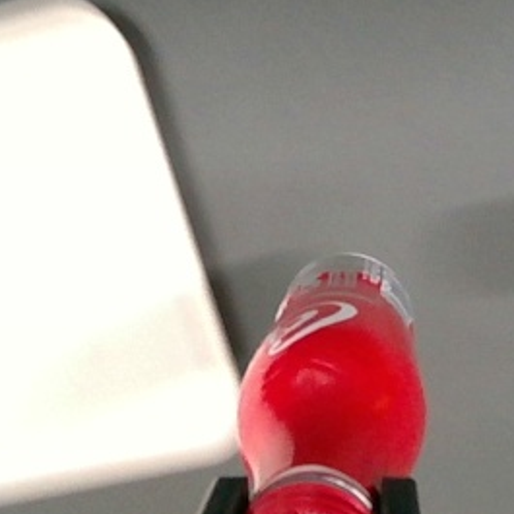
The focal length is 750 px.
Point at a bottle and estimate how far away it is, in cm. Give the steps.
Pixel: (330, 398)
Endpoints: (244, 454), (416, 457)
Span in the image = sqrt((416 - 244)**2 + (457 - 454)**2) = 172 px
True span ~ 4.3 cm
Distance = focal length * true span / span in the image = 750 * 4.3 / 172 = 18.8 cm
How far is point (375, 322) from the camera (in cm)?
21.6
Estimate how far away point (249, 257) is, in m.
0.41
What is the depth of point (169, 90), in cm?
38.5
